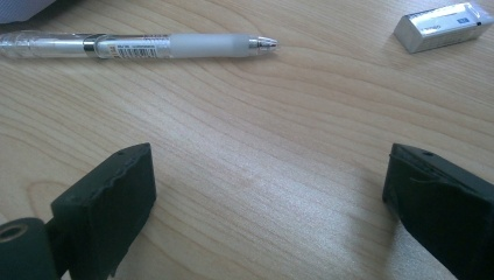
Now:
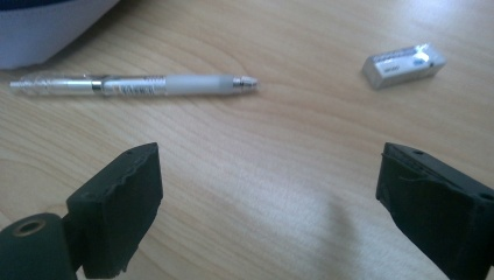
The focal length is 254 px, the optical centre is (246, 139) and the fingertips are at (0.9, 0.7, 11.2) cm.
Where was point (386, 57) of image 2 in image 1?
[425, 15]
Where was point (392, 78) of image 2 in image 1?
[431, 39]
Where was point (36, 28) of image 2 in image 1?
out of view
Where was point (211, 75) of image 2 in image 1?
[223, 34]
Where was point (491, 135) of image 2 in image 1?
out of view
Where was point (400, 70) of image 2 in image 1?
[441, 29]
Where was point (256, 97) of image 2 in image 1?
[275, 61]
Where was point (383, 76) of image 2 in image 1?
[422, 36]
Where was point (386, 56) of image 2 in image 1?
[425, 14]
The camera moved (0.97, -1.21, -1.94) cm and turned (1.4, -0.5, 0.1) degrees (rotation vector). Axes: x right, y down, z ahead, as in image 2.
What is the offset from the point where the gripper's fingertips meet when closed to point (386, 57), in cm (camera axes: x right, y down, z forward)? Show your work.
Match in image 1: (425, 15)
Lens distortion: small
With the camera's turn undone = (425, 15) rotated by (-1.4, 0.5, -0.1) degrees = (426, 22)
Disparity in x = 426 − 386 = 40 px
Pixels from centre = 426 − 246 = 180 px
Depth = (focal length × move right − pixels from centre × move ahead) / disparity = (254 × 0.97 − 180 × (-1.94)) / 40 = (246.38 − (-349.2)) / 40 = 595.58 / 40 = 14.9 cm
Right of the camera = (x − centre x) × depth / focal length = (386 − 246) × 14.9 / 254 = 8.2 cm
Down from the camera = (y − centre y) × depth / focal length = (57 − 139) × 14.9 / 254 = -4.8 cm
From the fingertips = (right, down, depth) − fingertips = (8.2, -4.8, 14.9) − (0.9, 0.7, 11.2) = (7.3, -5.5, 3.7) cm
Would closing now pinch that exact spot? no
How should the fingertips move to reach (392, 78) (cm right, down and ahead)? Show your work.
Match in image 1: (431, 39)
Lens distortion: small
With the camera's turn undone = (431, 39) rotated by (-1.4, 0.5, -0.1) degrees = (433, 45)
Disparity in x = 433 − 392 = 41 px
Pixels from centre = 433 − 246 = 187 px
Depth = (focal length × move right − pixels from centre × move ahead) / disparity = (254 × 0.97 − 187 × (-1.94)) / 41 = (246.38 − (-362.78)) / 41 = 609.16 / 41 = 14.9 cm
Right of the camera = (x − centre x) × depth / focal length = (392 − 246) × 14.9 / 254 = 8.6 cm
Down from the camera = (y − centre y) × depth / focal length = (78 − 139) × 14.9 / 254 = -3.6 cm
From the fingertips = (right, down, depth) − fingertips = (8.6, -3.6, 14.9) − (0.9, 0.7, 11.2) = (7.7, -4.3, 3.7) cm
Would closing now pinch that exact spot? no
